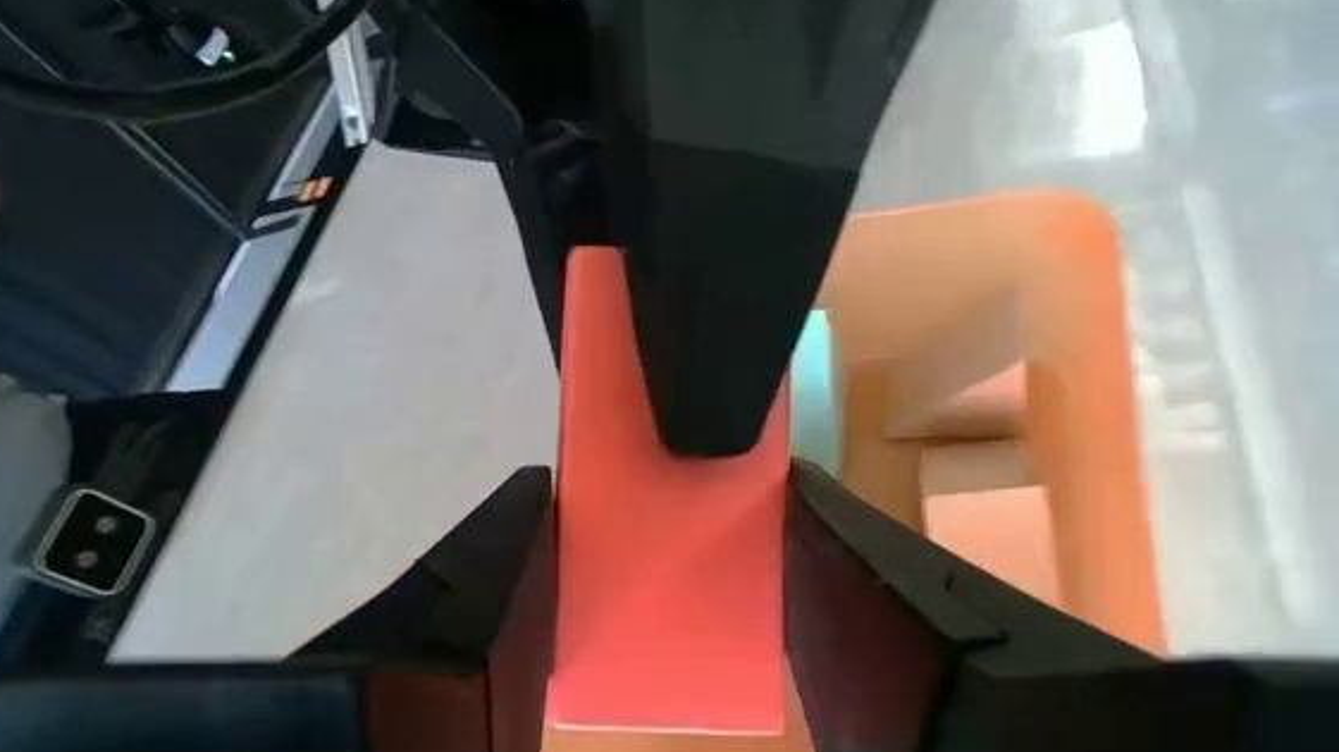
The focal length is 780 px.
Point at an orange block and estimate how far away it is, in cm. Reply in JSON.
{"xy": [667, 636], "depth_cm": 9.7}
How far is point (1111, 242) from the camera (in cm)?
19.2
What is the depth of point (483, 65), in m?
0.126
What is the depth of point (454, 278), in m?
0.425
